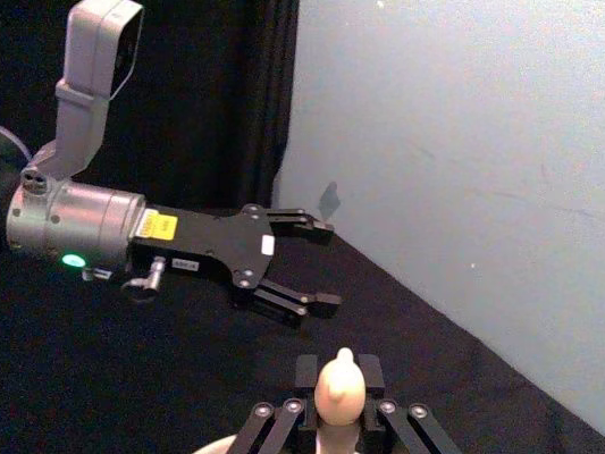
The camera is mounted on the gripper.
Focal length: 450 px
From where the camera sits, does the spot at pixel column 435, row 150 lie nearer than the knob at column 341, row 388? (yes/no)
no
From where the camera sits, does the spot at pixel column 190, row 244 lie nearer than the spot at pixel column 55, row 326? (yes/no)
yes
From where the camera sits, does the spot at pixel column 207, row 6 lie nearer than the spot at pixel column 355, row 3? (yes/no)
no
From where the camera sits, does the spot at pixel column 213, row 213 lie nearer than the spot at pixel column 129, row 227? (yes/no)
no
The spot at pixel column 129, row 227 is how far from the knob at column 341, row 388? No need to be exact.
22 centimeters
Report the point-to-point distance between the spot at pixel column 55, row 326 and the spot at pixel column 207, row 6. No need to be exact.
65 centimeters
Find the distance between the spot at pixel column 355, row 3 and the spot at pixel column 213, row 213. No need to be exact.
42 centimeters
